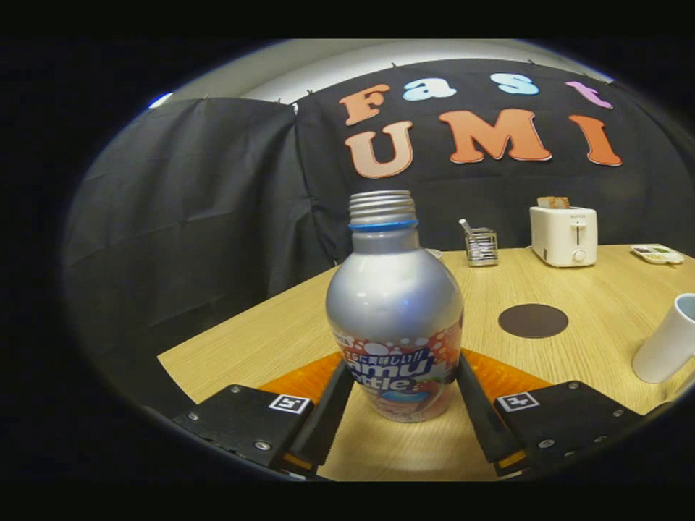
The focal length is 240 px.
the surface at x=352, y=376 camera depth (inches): 5
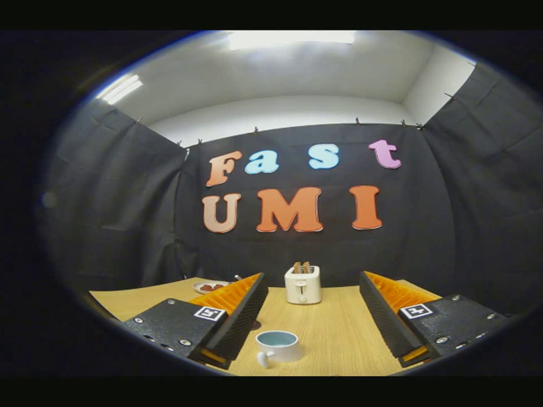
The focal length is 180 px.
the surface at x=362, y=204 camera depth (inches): 32
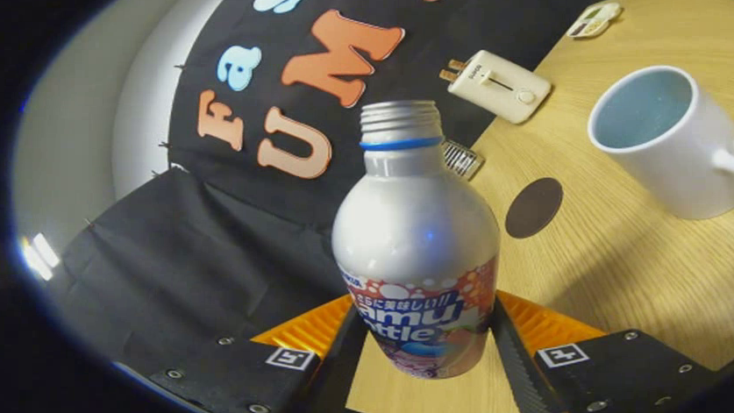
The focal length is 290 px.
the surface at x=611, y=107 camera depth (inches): 4
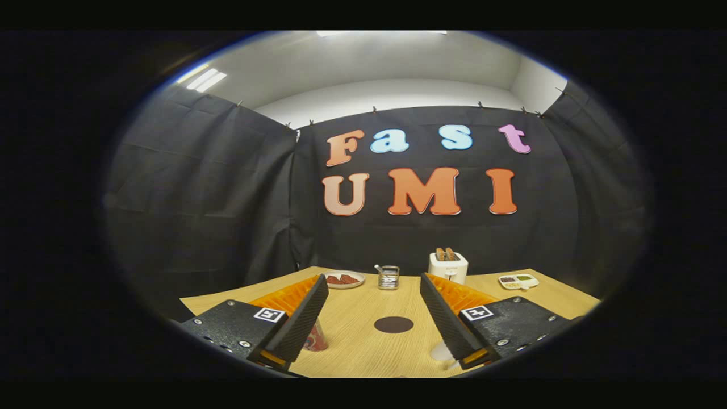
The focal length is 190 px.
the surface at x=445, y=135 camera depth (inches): 35
